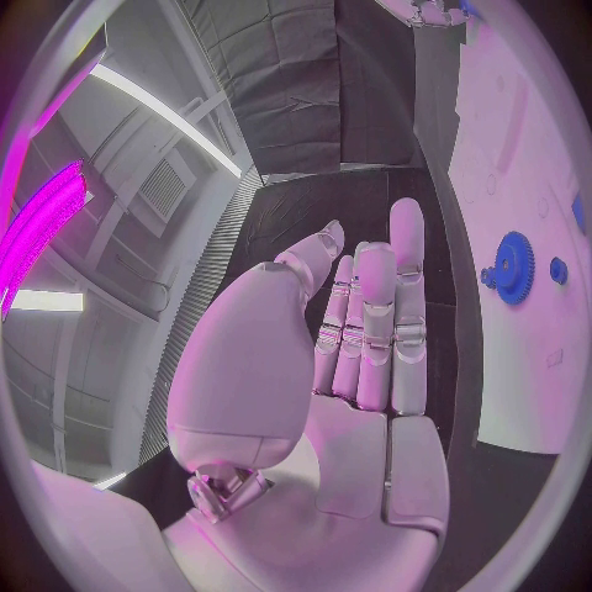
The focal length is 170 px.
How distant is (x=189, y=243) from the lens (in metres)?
1.703

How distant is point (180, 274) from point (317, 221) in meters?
1.549

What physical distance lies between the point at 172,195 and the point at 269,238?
1483mm

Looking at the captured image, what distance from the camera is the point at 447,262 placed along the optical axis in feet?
2.273

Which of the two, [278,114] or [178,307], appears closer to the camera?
[278,114]

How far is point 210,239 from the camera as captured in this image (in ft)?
5.607

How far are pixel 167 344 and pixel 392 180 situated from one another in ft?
7.332

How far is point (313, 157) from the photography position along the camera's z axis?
1.027 metres

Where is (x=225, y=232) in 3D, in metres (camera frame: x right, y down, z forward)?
(-0.783, -0.552, 1.636)

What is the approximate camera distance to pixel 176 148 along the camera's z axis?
4.844 ft

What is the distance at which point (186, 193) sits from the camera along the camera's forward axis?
5.816 ft

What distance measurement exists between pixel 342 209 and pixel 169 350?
5.818 ft

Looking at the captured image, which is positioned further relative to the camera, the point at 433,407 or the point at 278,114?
the point at 278,114

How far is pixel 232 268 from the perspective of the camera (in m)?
1.250

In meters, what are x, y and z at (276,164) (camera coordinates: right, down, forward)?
(-0.169, -0.815, 1.134)

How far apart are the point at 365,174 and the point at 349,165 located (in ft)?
0.495

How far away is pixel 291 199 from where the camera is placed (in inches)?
49.02

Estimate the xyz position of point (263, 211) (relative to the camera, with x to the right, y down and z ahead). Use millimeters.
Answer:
(-303, -585, 1343)

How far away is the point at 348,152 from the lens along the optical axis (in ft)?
3.153

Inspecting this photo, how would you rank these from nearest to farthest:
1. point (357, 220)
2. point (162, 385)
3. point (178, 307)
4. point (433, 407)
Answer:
point (433, 407)
point (357, 220)
point (162, 385)
point (178, 307)

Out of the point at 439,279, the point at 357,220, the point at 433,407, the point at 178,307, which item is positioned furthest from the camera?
the point at 178,307

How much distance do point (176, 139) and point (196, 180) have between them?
0.593 m

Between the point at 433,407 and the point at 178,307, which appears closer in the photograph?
the point at 433,407
